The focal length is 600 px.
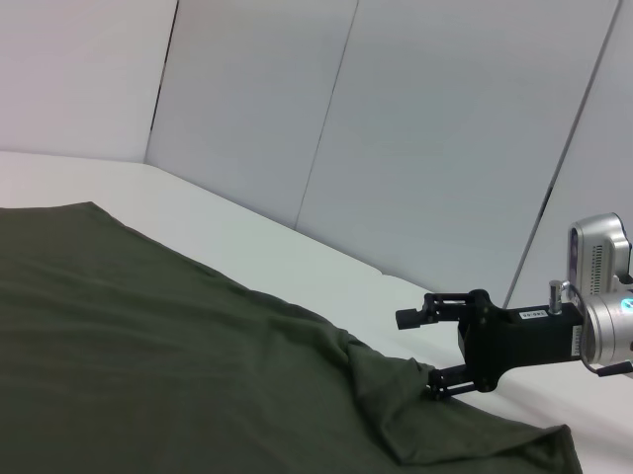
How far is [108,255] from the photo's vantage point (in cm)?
64.9

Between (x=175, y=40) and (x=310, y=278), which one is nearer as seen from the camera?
(x=310, y=278)

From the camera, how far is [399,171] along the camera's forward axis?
2.997 feet

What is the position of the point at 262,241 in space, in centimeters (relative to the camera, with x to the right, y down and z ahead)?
(-7.0, 0.0, 89.5)

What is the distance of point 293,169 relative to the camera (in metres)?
1.01

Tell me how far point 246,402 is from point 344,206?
559mm

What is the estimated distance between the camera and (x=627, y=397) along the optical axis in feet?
2.29

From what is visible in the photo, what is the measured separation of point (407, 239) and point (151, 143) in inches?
21.68

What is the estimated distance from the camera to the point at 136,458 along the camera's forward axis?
0.36 m

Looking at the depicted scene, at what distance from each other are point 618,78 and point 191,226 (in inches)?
23.21

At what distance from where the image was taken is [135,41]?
1.06 meters

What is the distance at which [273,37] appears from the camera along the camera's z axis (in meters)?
1.01

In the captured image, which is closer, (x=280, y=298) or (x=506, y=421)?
(x=506, y=421)

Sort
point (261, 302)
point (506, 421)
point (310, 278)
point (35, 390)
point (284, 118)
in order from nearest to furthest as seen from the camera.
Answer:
point (35, 390) → point (506, 421) → point (261, 302) → point (310, 278) → point (284, 118)

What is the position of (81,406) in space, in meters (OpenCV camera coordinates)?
(-0.146, 0.106, 0.389)

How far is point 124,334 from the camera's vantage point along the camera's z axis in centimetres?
49.6

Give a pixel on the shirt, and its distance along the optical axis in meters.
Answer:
[149, 326], 0.523 meters
